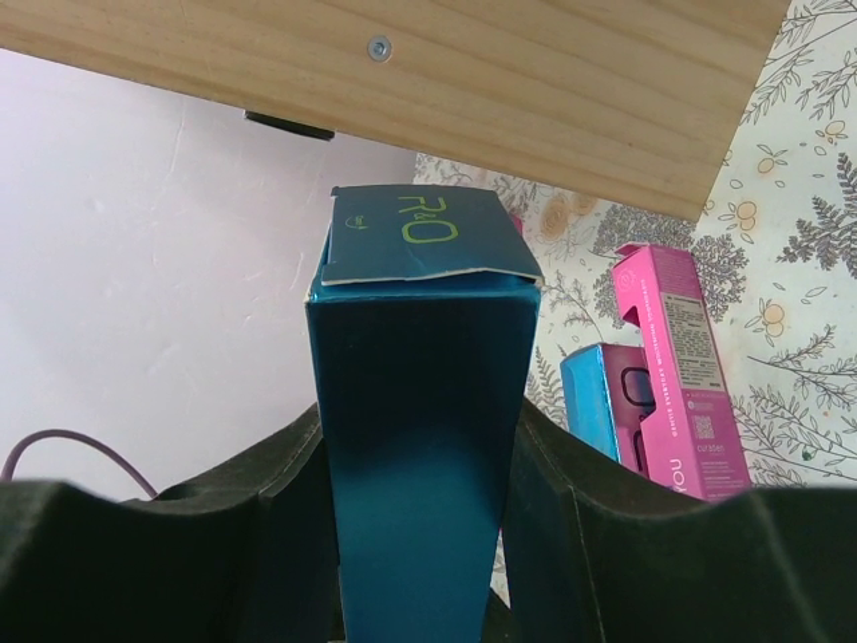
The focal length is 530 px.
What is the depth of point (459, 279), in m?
0.089
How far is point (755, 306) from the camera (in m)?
0.272
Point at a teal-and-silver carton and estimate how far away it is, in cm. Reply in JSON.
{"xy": [423, 298], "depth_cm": 8.6}
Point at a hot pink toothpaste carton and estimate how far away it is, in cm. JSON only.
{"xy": [694, 456], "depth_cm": 25.6}
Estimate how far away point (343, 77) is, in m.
0.219
